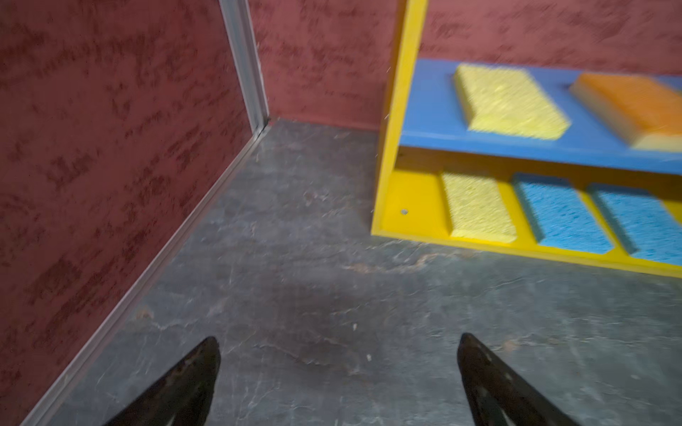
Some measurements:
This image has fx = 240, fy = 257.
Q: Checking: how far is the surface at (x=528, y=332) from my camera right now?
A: Approx. 24.7 centimeters
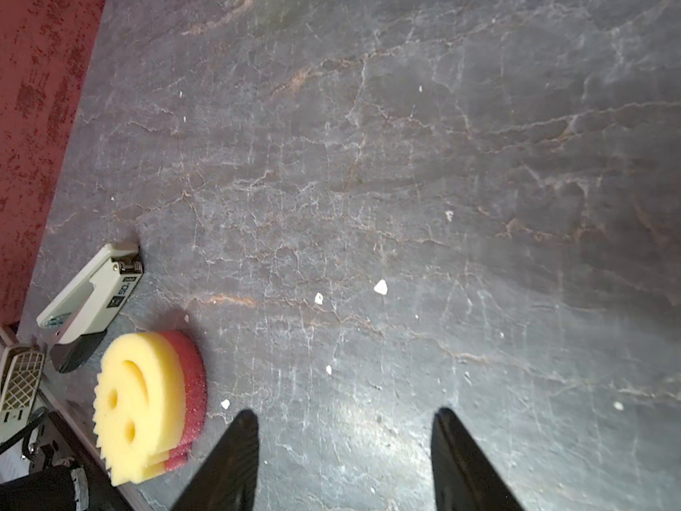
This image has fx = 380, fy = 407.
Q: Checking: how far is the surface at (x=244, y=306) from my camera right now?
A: Approx. 30.5 centimeters
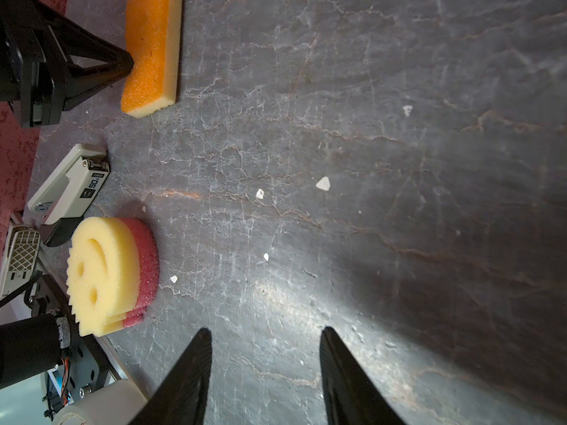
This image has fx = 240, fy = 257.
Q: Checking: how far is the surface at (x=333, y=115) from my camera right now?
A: Approx. 15.8 centimeters
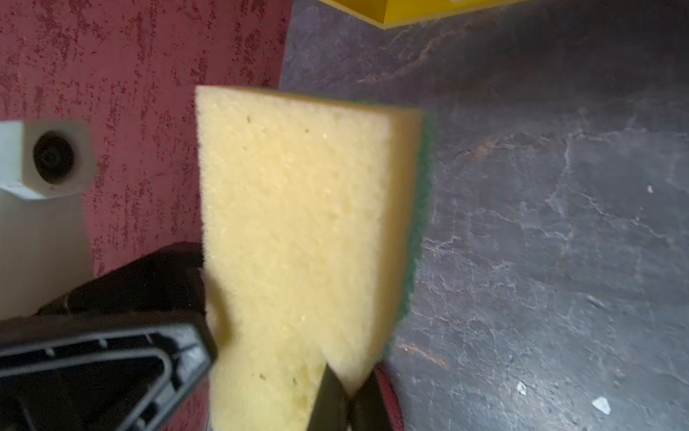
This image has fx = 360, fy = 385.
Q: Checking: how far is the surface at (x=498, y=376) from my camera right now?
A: Approx. 28.0 centimeters
